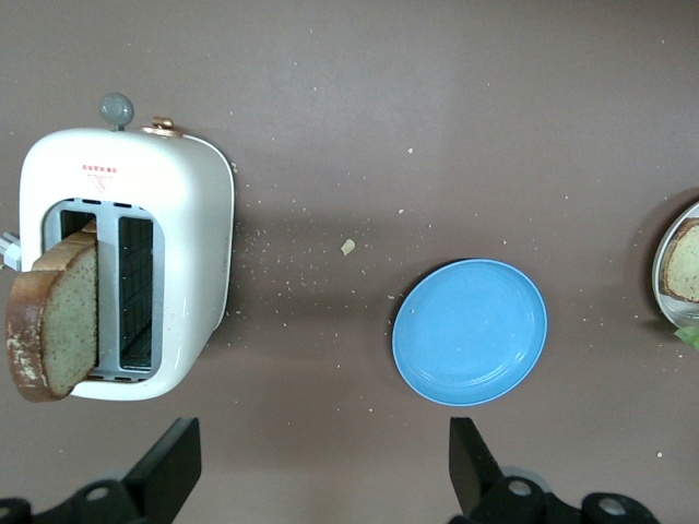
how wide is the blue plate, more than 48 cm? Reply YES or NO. NO
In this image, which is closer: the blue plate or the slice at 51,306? slice
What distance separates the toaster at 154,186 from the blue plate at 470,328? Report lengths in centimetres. 40.0
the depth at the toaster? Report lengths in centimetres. 31.1
